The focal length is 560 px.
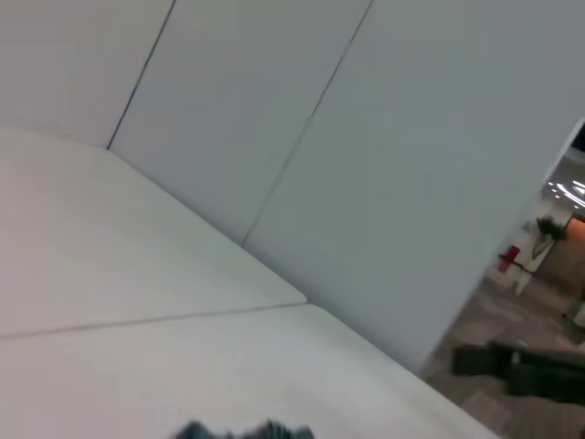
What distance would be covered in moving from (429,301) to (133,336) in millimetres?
491

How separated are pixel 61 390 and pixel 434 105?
673 millimetres

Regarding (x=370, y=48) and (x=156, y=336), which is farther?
(x=370, y=48)

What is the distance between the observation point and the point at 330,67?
0.951 m

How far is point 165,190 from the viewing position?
110.5cm

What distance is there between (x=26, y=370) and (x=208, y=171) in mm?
677

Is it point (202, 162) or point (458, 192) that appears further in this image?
point (202, 162)

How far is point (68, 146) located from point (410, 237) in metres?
0.653

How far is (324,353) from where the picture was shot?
0.730m

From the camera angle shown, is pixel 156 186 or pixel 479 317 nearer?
pixel 156 186

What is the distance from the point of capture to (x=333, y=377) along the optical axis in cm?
67.7

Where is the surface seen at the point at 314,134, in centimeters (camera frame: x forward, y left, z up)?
(96.0, -4.9, 15.1)

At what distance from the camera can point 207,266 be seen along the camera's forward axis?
0.816 m

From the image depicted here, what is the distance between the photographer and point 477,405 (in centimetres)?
292.9

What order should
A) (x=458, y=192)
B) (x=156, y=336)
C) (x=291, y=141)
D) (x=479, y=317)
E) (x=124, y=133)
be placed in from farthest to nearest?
(x=479, y=317), (x=124, y=133), (x=291, y=141), (x=458, y=192), (x=156, y=336)

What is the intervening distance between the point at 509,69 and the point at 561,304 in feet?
19.697

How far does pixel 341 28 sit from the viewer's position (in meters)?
0.945

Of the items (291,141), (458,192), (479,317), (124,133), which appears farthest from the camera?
(479,317)

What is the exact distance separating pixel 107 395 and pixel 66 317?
0.107m

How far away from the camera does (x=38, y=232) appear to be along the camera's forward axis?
65.0 centimetres

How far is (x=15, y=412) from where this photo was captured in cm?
37.5

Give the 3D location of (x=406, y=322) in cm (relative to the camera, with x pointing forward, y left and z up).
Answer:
(87.9, -18.8, -15.8)

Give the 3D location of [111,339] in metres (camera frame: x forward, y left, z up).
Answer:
(0.513, 0.160, -0.108)
